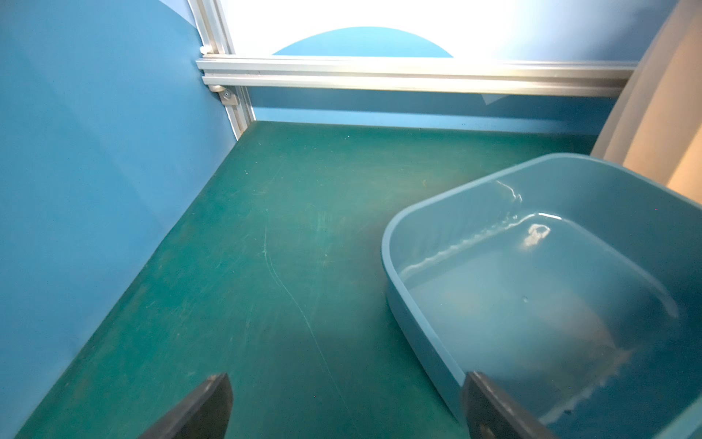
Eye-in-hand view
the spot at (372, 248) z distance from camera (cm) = 24
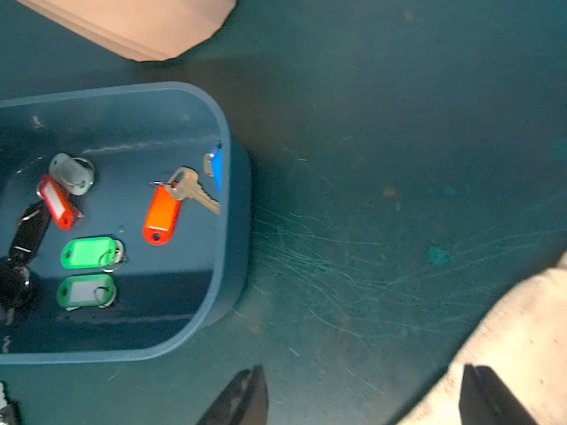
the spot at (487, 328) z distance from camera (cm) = 23
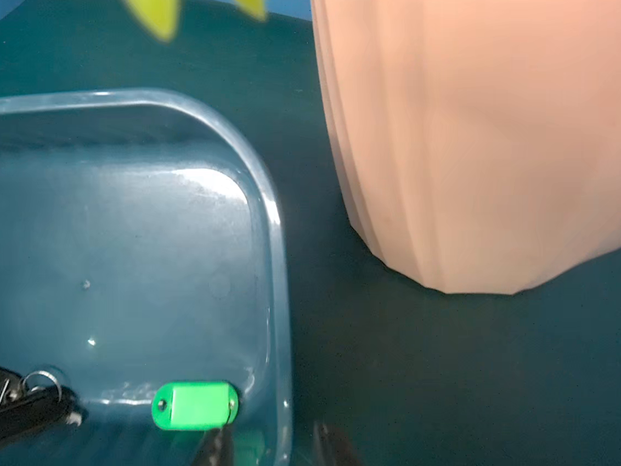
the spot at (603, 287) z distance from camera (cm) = 24
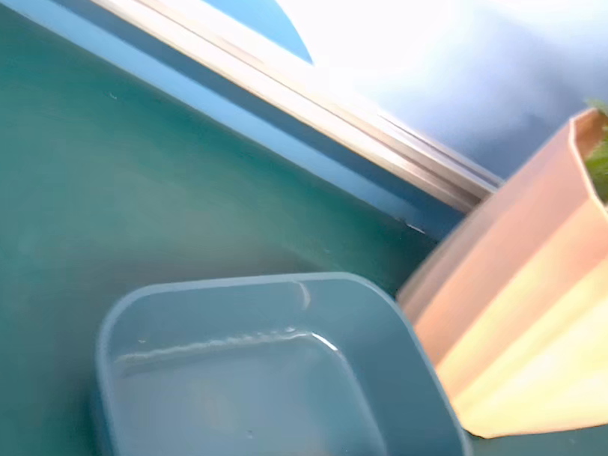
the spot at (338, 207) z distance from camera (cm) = 52
